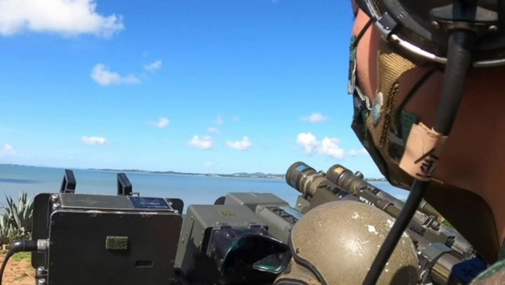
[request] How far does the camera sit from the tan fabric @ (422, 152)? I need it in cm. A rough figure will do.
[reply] About 84 cm
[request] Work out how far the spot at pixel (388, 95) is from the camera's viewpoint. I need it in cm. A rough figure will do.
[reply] About 89 cm
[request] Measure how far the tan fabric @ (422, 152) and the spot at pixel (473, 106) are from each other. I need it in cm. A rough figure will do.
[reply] About 7 cm
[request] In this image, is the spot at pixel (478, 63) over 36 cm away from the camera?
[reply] Yes
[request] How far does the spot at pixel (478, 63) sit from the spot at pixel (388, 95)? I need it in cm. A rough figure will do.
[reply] About 10 cm
